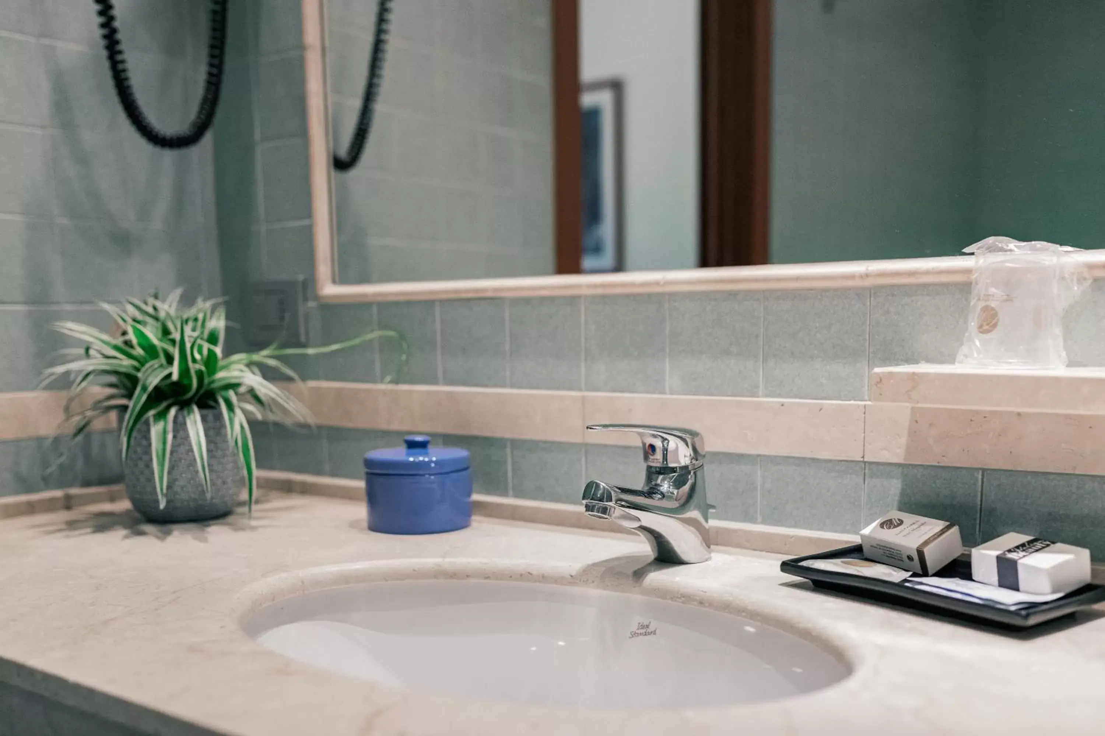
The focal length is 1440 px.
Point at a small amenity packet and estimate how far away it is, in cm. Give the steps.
Position in the image: (979, 591)
Edges: (906, 580), (1061, 597)
Span in the image = √((1061 − 906)² + (597 − 580)²) = 156 px
True span ≈ 10.4 cm
Distance = focal length × true span ÷ span in the image = 1440 × 10.4 ÷ 156 = 96.0 cm
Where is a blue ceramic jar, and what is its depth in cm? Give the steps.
Position in the image: (418, 488)
Edges: (365, 488), (471, 488)
Span in the image = 471 − 365 = 106 px
True span ≈ 8.9 cm
Distance = focal length × true span ÷ span in the image = 1440 × 8.9 ÷ 106 = 120.9 cm
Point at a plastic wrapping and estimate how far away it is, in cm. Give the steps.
Position in the image: (1020, 304)
Edges: (997, 367), (1041, 242)
Span in the image = √((1041 − 997)² + (367 − 242)²) = 133 px
True span ≈ 9.3 cm
Distance = focal length × true span ÷ span in the image = 1440 × 9.3 ÷ 133 = 100.7 cm
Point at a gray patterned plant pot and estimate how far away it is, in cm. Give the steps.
Position in the image: (185, 473)
Edges: (127, 485), (240, 462)
Span in the image = √((240 − 127)² + (485 − 462)²) = 115 px
True span ≈ 10.1 cm
Distance = focal length × true span ÷ span in the image = 1440 × 10.1 ÷ 115 = 126.5 cm
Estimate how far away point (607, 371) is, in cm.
122.9
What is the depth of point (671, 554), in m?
1.10
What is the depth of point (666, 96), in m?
1.18
